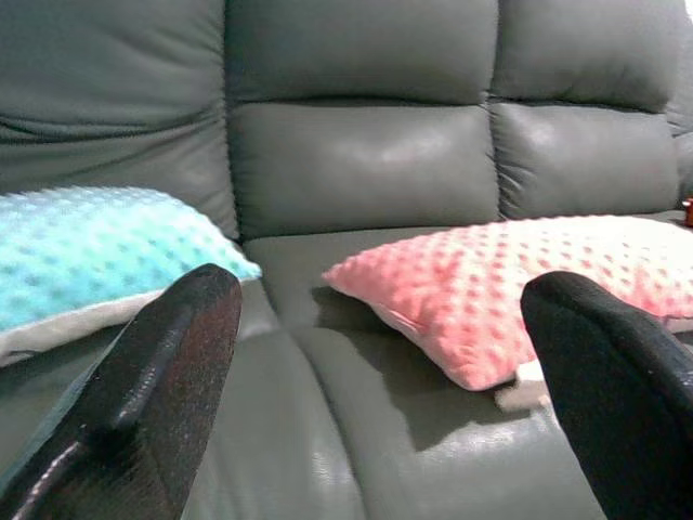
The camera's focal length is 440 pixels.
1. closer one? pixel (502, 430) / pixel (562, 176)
pixel (502, 430)
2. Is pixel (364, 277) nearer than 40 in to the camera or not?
yes
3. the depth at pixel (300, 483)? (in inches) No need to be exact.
around 12 in
